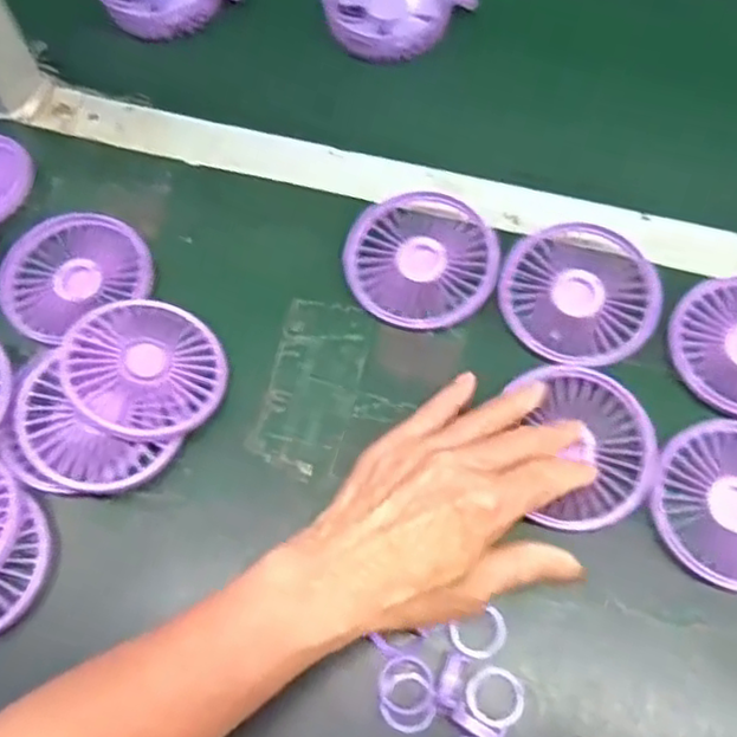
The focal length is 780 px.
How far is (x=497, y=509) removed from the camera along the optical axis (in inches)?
13.92

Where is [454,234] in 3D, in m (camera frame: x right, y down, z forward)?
(0.052, -0.081, 0.476)

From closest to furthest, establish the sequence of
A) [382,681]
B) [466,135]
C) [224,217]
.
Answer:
[382,681], [224,217], [466,135]

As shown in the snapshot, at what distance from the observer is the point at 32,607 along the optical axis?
1.376ft

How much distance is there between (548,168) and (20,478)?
682mm

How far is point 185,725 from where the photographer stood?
0.325m

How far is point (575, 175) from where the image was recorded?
90.0 cm

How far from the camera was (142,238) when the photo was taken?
0.498 metres

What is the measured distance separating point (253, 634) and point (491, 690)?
131 millimetres

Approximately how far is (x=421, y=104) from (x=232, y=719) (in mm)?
717

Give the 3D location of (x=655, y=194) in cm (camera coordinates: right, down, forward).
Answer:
(32.0, -19.4, 87.4)

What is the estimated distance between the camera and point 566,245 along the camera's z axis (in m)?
0.470

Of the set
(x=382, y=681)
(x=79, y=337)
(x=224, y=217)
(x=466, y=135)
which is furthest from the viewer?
(x=466, y=135)

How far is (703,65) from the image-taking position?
83.7 centimetres

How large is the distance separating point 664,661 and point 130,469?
0.966ft

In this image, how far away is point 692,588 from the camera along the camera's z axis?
0.405 meters

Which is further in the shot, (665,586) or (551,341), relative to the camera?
(551,341)

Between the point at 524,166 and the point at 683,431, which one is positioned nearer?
the point at 683,431

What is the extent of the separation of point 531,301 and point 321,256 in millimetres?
131

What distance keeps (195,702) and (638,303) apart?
1.036ft

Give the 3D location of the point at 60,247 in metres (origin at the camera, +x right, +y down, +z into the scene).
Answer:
(-0.193, -0.076, 0.492)

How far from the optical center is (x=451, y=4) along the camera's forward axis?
22.43 inches

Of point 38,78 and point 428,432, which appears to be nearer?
point 428,432
